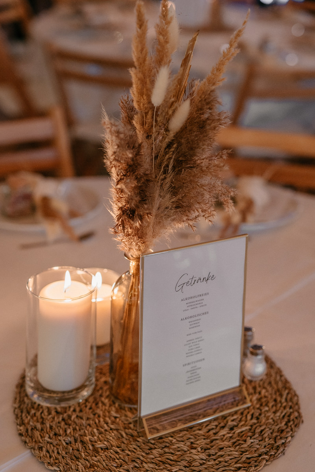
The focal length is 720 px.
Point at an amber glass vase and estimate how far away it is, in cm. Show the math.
Pixel: (125, 335)
Endpoints: (123, 404), (128, 255)
Size in pixels = √((128 - 123)² + (404 - 255)²) = 149 px
Real size ≈ 19.5 cm
Depth = focal length × real size / size in pixels = 720 × 19.5 / 149 = 94.2 cm
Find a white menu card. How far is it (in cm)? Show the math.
Pixel: (191, 322)
Endpoints: (171, 407), (209, 243)
Size in pixels = √((209 - 171)² + (407 - 243)²) = 168 px
Real size ≈ 21.7 cm
Depth = focal length × real size / size in pixels = 720 × 21.7 / 168 = 93.0 cm
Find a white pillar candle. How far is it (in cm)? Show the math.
Pixel: (63, 336)
Endpoints: (62, 391), (63, 281)
Size in pixels = √((63 - 62)² + (391 - 281)²) = 110 px
Real size ≈ 14.3 cm
Depth = focal length × real size / size in pixels = 720 × 14.3 / 110 = 93.6 cm
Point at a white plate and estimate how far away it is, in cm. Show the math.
Pixel: (262, 218)
Endpoints: (180, 236), (297, 202)
Size in pixels = √((297 - 180)² + (236 - 202)²) = 122 px
Real size ≈ 25.7 cm
Depth = focal length × real size / size in pixels = 720 × 25.7 / 122 = 151.7 cm
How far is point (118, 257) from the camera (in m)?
1.328
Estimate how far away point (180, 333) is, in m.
0.916
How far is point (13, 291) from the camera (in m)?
1.202
